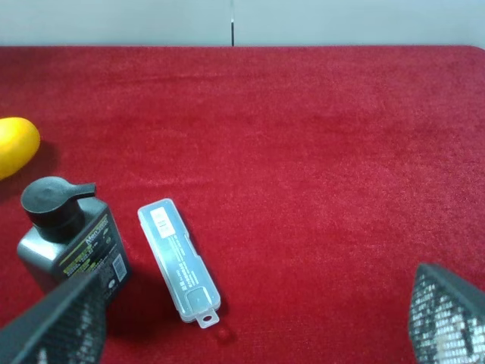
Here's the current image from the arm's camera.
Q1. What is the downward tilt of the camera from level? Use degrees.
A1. 50

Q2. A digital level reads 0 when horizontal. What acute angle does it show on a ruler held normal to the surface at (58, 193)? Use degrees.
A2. 88

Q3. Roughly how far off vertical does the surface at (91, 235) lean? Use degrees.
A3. 3

